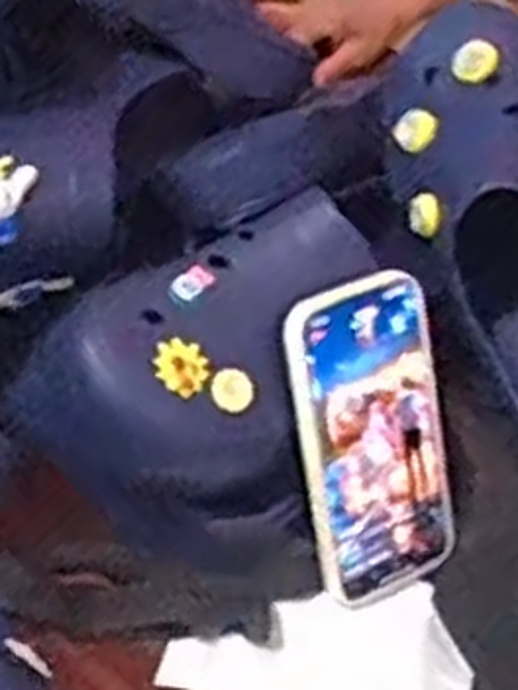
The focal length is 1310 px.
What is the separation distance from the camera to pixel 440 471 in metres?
0.718

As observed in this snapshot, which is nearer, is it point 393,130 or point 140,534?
point 140,534

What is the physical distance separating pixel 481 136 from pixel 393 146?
58 mm

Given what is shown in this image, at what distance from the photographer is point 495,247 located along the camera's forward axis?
0.699 meters

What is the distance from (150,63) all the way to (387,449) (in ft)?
0.861

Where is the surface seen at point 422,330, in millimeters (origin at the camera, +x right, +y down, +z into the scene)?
(85, -8, 699)

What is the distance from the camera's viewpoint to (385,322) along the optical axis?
681 millimetres

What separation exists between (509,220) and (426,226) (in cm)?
4.7

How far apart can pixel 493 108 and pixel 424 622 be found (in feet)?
0.914

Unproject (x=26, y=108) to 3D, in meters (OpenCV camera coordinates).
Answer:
(-0.130, -0.133, 0.723)

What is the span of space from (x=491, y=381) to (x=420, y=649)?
5.67 inches

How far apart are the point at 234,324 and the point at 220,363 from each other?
0.069ft

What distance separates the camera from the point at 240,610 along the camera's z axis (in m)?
0.676

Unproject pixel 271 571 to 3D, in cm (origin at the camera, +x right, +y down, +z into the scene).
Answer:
(0.6, 11.6, 68.0)

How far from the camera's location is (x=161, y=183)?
754 millimetres

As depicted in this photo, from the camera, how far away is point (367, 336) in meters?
0.674

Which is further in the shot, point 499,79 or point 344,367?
point 499,79

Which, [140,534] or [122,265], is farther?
[122,265]

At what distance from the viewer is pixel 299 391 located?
66.0cm

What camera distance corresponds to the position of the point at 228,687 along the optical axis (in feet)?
2.144

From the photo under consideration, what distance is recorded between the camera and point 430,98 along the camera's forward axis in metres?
0.758
